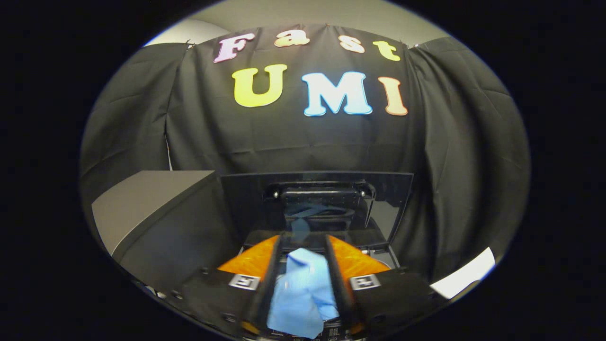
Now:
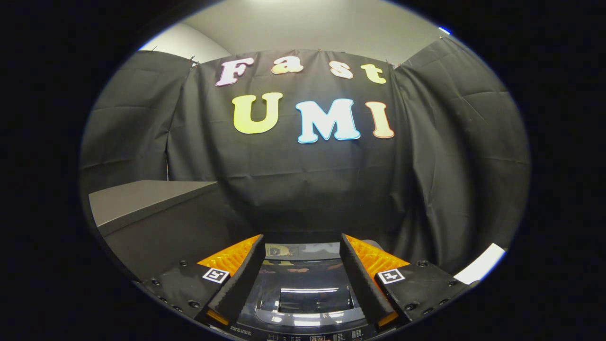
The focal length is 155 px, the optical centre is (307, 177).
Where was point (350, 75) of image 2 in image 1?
[362, 49]
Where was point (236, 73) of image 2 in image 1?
[235, 48]
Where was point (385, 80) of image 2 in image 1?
[399, 58]
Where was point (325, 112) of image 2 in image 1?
[335, 84]
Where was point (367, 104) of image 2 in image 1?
[380, 79]
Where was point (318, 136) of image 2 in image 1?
[327, 109]
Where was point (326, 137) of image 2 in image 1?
[335, 110]
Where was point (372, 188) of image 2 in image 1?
[381, 167]
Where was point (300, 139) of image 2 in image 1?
[306, 112]
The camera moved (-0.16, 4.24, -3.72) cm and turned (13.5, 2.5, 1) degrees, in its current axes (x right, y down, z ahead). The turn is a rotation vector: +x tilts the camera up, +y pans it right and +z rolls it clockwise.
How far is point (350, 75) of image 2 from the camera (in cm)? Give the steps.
Match in image 1: (362, 49)
Lens distortion: too large to triangulate
Depth: about 85.4 cm
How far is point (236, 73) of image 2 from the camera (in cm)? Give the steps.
Match in image 1: (235, 48)
Lens distortion: too large to triangulate
Depth: about 77.7 cm
